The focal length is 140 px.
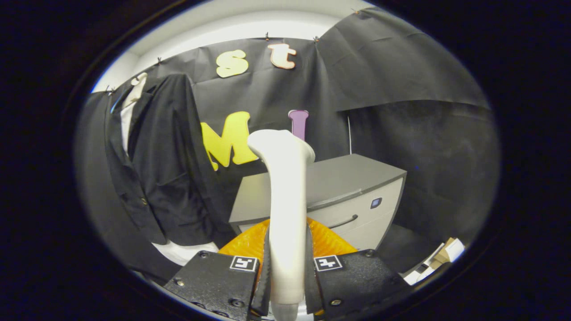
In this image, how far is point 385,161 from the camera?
0.64 m

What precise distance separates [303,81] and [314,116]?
28.1 cm

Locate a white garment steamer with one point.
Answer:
(285, 200)

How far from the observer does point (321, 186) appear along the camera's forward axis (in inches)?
15.49

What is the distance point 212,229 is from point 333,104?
3.067ft

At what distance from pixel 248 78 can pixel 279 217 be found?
866mm

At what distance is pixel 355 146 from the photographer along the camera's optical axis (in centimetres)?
84.5

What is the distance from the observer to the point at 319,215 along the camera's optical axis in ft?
1.06

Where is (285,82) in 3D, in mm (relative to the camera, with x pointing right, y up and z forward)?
(-26, 556, 743)

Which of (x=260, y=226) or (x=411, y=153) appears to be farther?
(x=411, y=153)

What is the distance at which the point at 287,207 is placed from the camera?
11.6 cm

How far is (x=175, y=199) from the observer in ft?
0.89

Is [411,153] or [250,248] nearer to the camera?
[250,248]

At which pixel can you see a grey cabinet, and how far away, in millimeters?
(348, 196), 323 millimeters

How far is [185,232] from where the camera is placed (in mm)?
280

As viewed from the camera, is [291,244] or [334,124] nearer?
[291,244]

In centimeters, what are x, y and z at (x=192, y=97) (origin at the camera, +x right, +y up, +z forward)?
(-30.8, 23.7, 33.2)

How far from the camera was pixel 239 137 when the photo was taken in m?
0.74

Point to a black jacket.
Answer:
[165, 178]

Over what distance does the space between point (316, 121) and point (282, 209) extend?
852 mm
